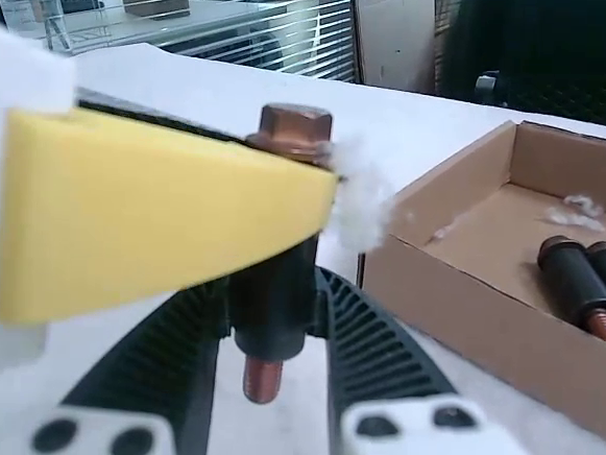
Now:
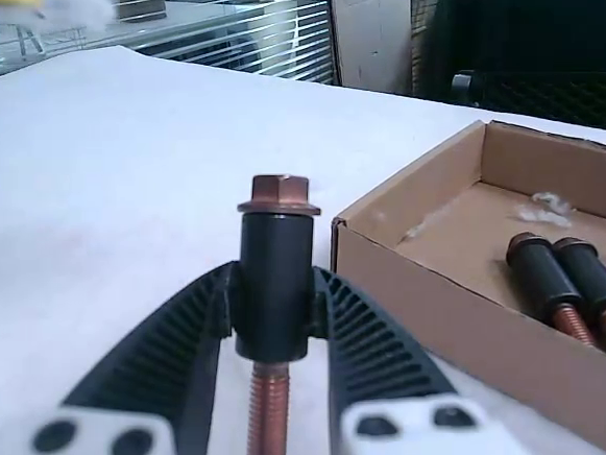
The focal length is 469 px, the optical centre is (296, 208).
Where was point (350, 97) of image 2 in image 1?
[373, 95]
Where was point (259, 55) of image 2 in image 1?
[280, 53]
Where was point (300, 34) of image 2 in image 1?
[322, 33]
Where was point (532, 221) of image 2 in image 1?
[564, 224]
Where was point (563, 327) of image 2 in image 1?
[598, 332]
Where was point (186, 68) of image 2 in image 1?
[209, 65]
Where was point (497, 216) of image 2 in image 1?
[527, 218]
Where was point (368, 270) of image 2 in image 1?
[397, 271]
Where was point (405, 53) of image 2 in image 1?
[428, 52]
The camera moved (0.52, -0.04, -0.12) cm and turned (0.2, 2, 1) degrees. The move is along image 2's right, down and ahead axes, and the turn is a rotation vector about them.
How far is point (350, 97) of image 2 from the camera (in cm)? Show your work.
Match in image 1: (373, 95)
Lens distortion: small
Without the rotation = (373, 95) rotated by (-0.2, -2, -1) degrees = (354, 96)
Disparity in x = 354 − 350 = 4 px, too small to triangulate
Estimated depth ≈ 48.7 cm
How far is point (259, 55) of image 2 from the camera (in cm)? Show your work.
Match in image 1: (280, 53)
Lens distortion: small
Without the rotation = (280, 53) rotated by (-0.2, -2, -1) degrees = (261, 55)
Disparity in x = 261 − 259 = 2 px, too small to triangulate
Estimated depth ≈ 105.7 cm
